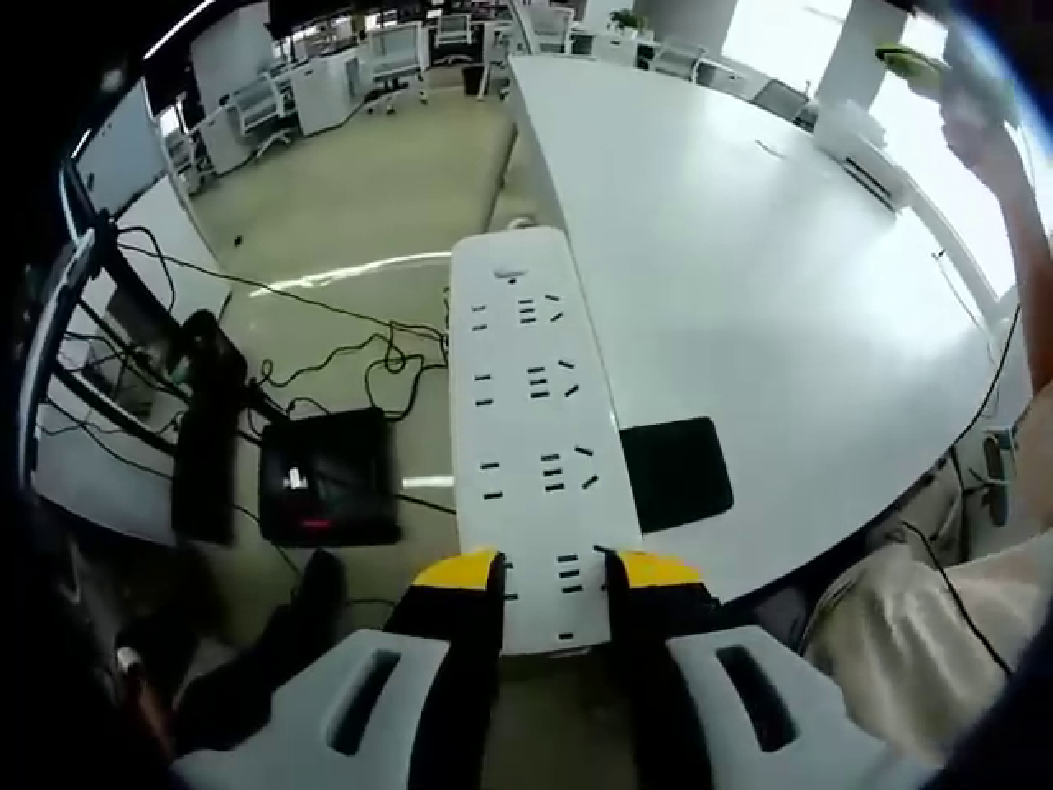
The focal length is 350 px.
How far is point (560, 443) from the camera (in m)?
0.14
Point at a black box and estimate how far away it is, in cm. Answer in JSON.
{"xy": [328, 478], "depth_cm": 77.2}
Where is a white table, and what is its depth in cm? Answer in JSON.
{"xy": [774, 280], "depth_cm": 23.3}
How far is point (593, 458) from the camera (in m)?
0.14
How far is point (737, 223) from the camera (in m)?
0.27
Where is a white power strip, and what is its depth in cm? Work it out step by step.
Pixel: (535, 432)
Opposite edges: (451, 458), (615, 423)
Size in pixels = sqrt((615 - 451)^2 + (458 - 423)^2) = 168 px
Physical size ≈ 7.2 cm
Distance from the camera = focal length * physical size / size in pixels = 350 * 7.2 / 168 = 15.0 cm
